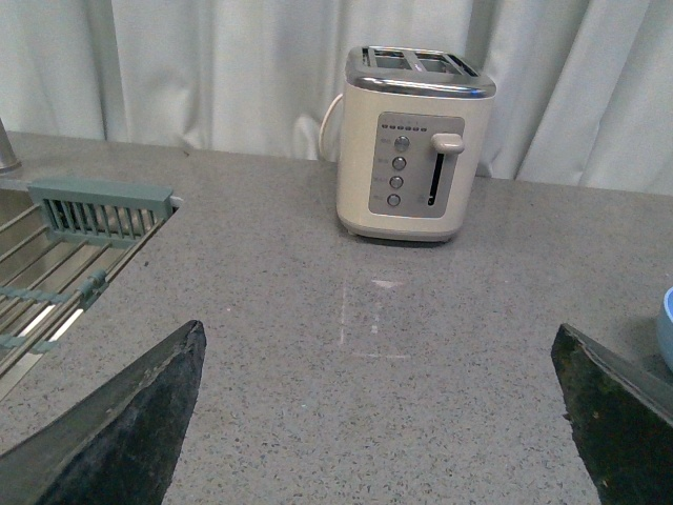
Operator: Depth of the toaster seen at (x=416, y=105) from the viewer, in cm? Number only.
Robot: 39.7
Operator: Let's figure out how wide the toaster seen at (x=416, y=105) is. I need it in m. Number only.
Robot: 0.144
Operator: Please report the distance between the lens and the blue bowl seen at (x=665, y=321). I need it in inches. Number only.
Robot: 13.5
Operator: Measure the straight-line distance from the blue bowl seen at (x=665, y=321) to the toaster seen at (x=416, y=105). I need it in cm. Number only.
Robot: 28.2
